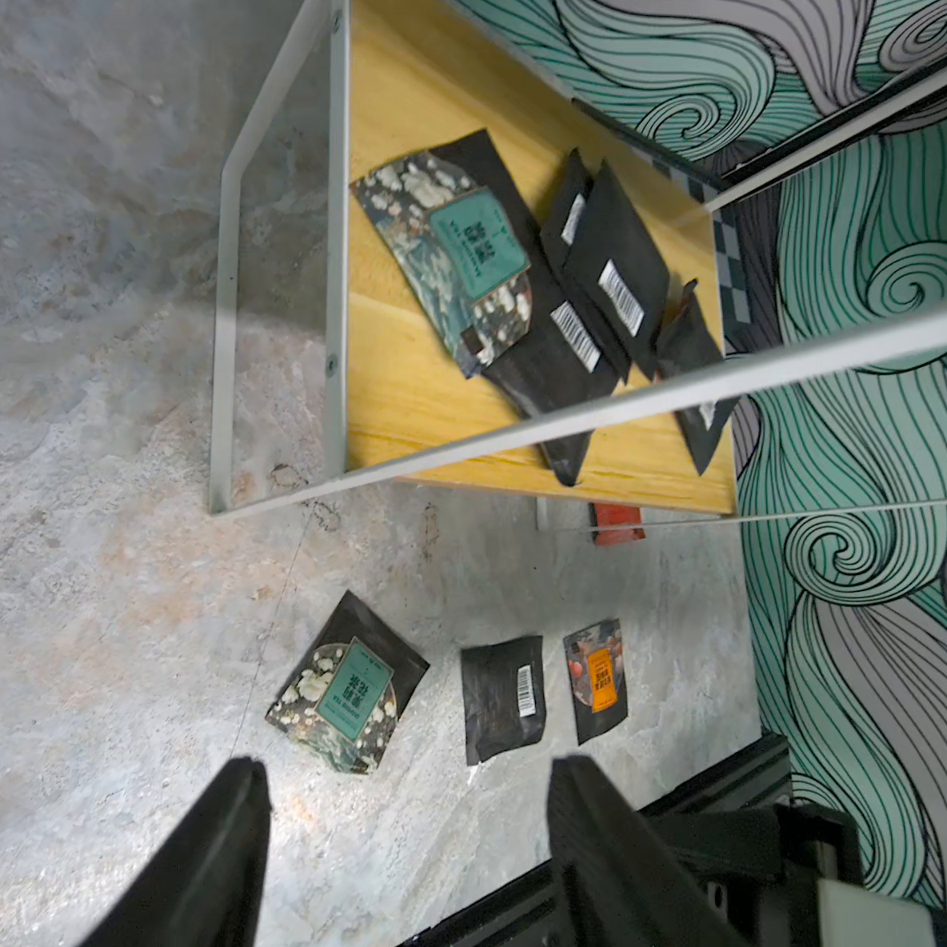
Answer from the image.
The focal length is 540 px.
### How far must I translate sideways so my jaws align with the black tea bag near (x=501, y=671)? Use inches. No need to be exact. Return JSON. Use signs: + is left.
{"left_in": -3}

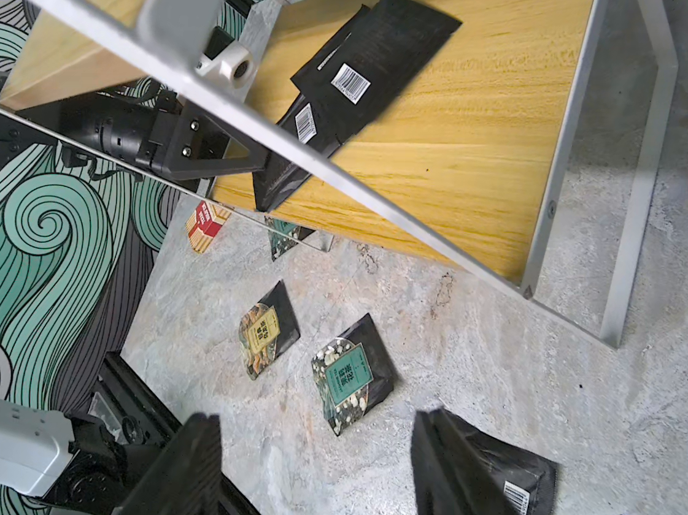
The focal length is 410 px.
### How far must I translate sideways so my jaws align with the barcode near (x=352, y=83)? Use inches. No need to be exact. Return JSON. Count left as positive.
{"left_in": -1}

